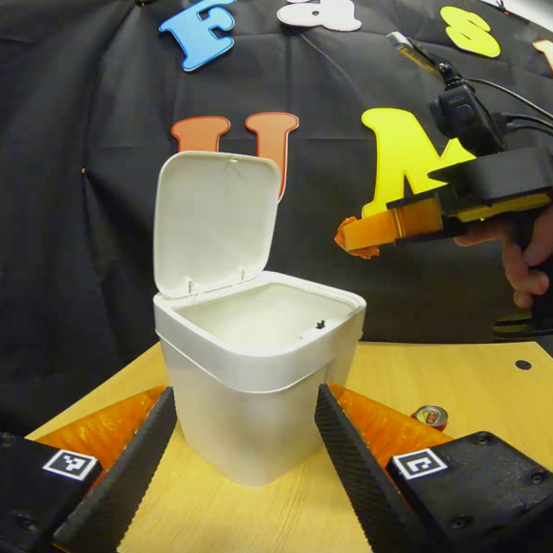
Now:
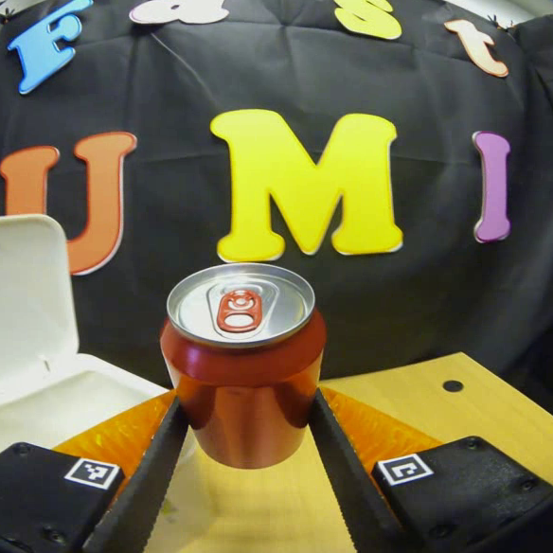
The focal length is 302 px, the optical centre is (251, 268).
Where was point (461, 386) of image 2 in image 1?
[530, 366]
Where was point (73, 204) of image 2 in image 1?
hidden
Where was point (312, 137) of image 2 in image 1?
[437, 135]
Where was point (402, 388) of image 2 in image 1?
[485, 361]
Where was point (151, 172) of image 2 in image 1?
[311, 148]
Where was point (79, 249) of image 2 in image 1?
hidden
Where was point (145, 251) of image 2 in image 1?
[302, 208]
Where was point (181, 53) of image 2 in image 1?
[330, 55]
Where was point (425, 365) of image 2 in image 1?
[503, 345]
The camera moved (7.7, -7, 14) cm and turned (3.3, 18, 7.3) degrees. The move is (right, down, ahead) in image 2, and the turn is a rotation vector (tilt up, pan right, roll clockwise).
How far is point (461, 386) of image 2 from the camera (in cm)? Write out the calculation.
In image 1: (530, 366)
Lens distortion: too large to triangulate
Depth by eye ≈ 51.4 cm
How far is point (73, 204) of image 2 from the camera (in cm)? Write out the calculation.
In image 1: hidden, so can't triangulate
Depth by eye ≈ 46.9 cm
